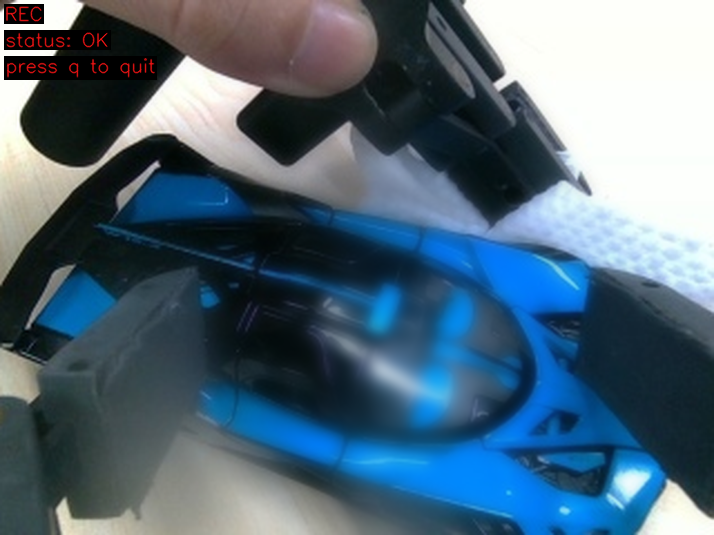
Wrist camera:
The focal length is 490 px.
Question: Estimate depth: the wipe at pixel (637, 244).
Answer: 0.108 m

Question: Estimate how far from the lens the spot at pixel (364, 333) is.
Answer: 0.095 m

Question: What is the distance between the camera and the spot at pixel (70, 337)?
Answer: 0.104 m

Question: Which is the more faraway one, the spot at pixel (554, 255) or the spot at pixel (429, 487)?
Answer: The spot at pixel (554, 255)

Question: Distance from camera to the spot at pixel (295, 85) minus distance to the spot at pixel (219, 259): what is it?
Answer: -0.032 m

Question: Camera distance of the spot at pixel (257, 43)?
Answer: 0.073 m

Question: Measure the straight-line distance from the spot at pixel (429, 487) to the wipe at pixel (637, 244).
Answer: 0.069 m

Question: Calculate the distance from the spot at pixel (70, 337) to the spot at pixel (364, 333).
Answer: 0.064 m

